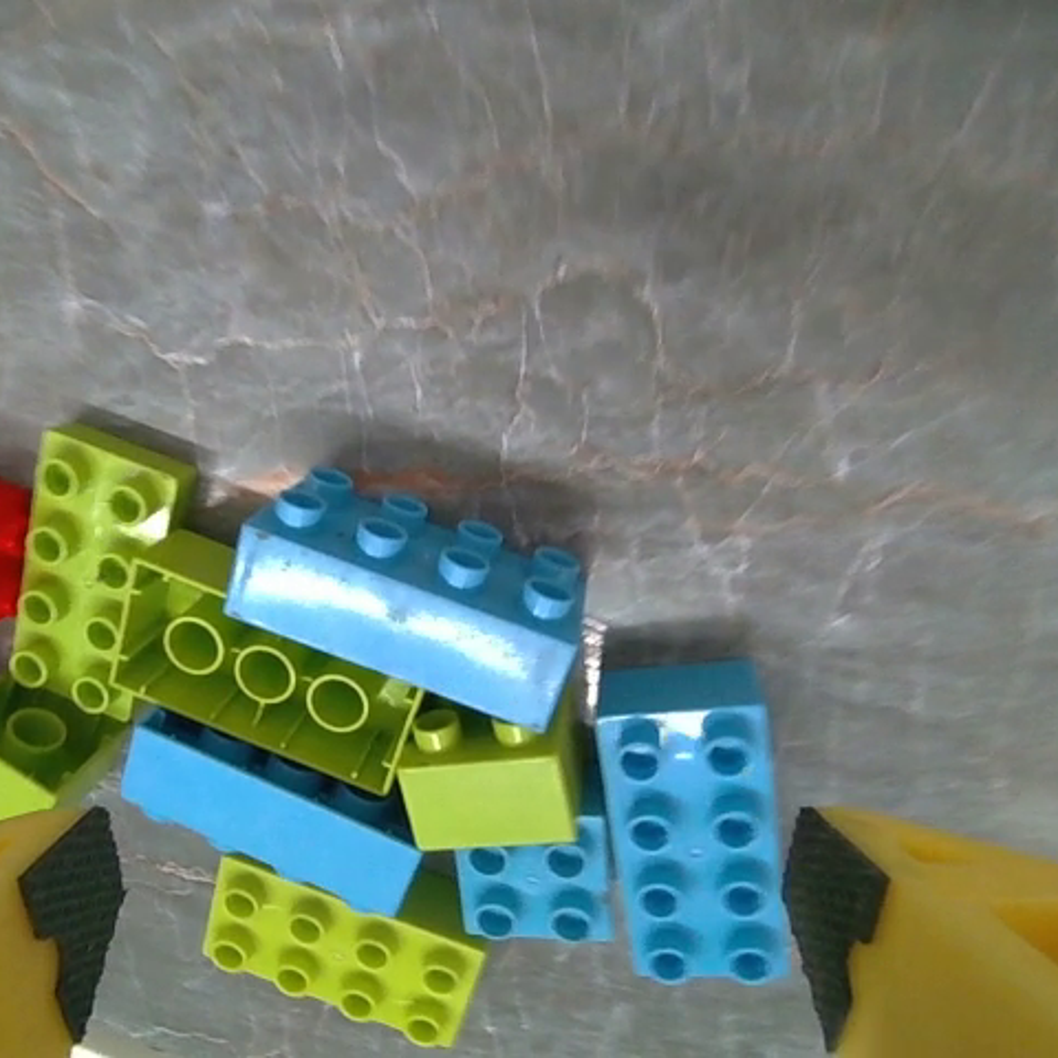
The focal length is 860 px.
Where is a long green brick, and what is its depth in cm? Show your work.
Position in the image: (402, 970)
Opposite edges: (216, 879), (476, 978)
Apparent span = √((476 - 216)² + (978 - 879)²) = 278 px
Physical span ≈ 6.3 cm
Depth = focal length · physical span / apparent span = 860 · 6.3 / 278 = 19.5 cm
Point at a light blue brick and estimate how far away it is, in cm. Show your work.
Position in the image: (329, 836)
Opposite edges: (128, 761), (417, 868)
Apparent span = √((417 - 128)² + (868 - 761)²) = 308 px
Physical span ≈ 6.3 cm
Depth = focal length · physical span / apparent span = 860 · 6.3 / 308 = 17.6 cm
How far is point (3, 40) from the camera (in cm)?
16.8
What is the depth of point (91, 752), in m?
0.20
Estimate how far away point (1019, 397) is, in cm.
15.1
